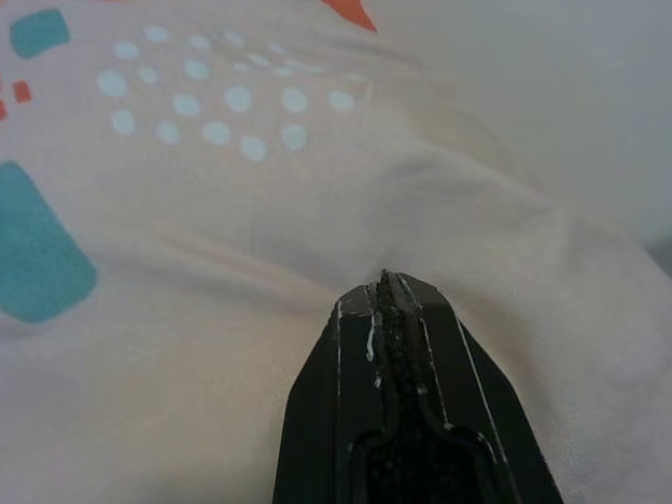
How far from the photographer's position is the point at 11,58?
113mm

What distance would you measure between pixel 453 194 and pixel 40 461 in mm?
105

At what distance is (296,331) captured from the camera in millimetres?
103

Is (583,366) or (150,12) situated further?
(150,12)

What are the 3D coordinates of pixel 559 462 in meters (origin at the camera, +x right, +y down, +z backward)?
(0.045, 0.042, -0.089)

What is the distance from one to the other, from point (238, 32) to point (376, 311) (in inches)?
3.70

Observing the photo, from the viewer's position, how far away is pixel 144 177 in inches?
4.11

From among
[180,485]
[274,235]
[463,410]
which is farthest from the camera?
[274,235]

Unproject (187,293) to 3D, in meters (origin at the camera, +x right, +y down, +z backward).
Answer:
(-0.032, 0.009, -0.098)

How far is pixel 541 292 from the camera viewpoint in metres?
0.103

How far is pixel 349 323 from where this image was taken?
0.080m

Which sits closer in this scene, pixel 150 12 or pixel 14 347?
pixel 14 347

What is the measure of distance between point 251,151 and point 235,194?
0.012m

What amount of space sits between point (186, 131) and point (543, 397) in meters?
0.102

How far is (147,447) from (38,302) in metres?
0.037

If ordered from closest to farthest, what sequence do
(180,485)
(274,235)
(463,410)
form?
(463,410) → (180,485) → (274,235)

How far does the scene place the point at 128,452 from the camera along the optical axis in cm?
8.5

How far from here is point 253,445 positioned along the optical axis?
88 mm

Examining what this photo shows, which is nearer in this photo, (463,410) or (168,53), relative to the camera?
(463,410)

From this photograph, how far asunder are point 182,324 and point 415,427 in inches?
2.16

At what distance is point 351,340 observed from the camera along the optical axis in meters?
0.075

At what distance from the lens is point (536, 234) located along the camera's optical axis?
0.112 meters

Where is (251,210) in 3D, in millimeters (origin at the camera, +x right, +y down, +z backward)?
(-20, -10, -105)
